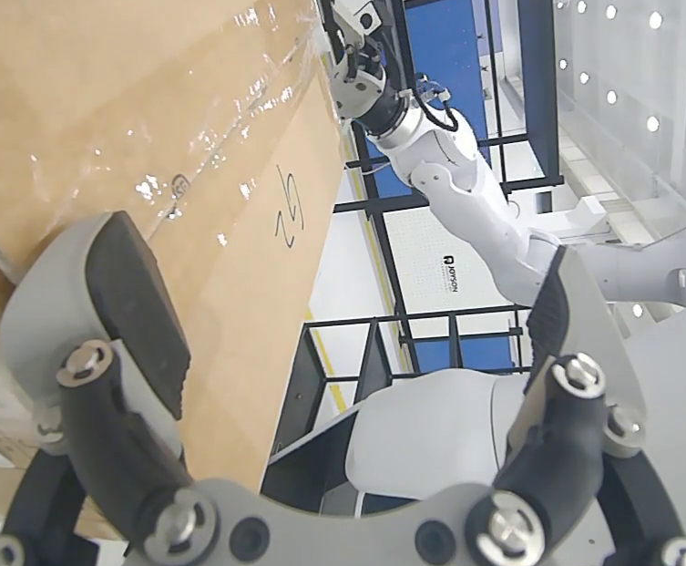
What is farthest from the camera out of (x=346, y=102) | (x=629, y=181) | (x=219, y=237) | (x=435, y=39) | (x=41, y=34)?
(x=629, y=181)

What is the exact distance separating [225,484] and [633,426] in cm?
7.1

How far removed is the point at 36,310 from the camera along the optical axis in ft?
0.26

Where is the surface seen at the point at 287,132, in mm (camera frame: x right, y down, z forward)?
(-33, -90, 254)

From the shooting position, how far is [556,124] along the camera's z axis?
37.16 inches

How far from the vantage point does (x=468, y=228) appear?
57.7 centimetres

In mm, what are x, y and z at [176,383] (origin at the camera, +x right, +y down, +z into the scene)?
(-38, 23, 101)

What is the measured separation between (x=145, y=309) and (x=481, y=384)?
541mm

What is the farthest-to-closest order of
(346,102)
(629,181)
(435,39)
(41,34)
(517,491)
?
(629,181)
(435,39)
(346,102)
(41,34)
(517,491)

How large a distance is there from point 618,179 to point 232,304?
6.07 metres

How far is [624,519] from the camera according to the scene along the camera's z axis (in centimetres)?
7.5

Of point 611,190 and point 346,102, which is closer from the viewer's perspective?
point 346,102

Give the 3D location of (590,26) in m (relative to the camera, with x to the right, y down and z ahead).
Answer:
(3.099, -3.167, 4.986)

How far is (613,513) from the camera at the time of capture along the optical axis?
0.256 feet

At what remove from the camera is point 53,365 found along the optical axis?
3.21 inches

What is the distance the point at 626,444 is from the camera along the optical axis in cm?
7.8

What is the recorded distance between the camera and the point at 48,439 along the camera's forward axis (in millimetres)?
80

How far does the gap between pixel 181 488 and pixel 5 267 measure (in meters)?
0.06

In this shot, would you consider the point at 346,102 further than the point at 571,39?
No

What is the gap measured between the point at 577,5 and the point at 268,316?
6511mm

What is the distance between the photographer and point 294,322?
0.785ft

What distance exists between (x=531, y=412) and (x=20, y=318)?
96 millimetres

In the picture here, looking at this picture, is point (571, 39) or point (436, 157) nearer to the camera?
point (436, 157)
